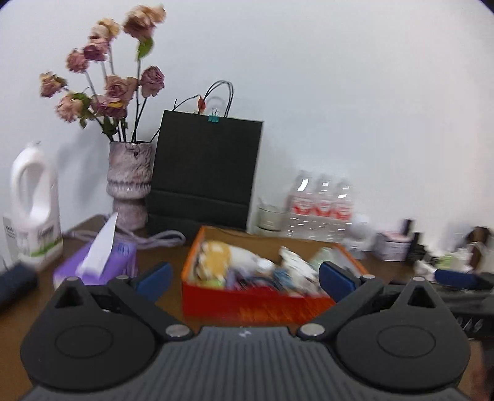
[INFO] the black paper bag width, estimated: 0.25 m.
[INFO] depth at the purple tissue box seen at (x=96, y=262): 0.26 m.
[INFO] camera range to the orange-red open box seen at (x=253, y=305): 0.31 m.
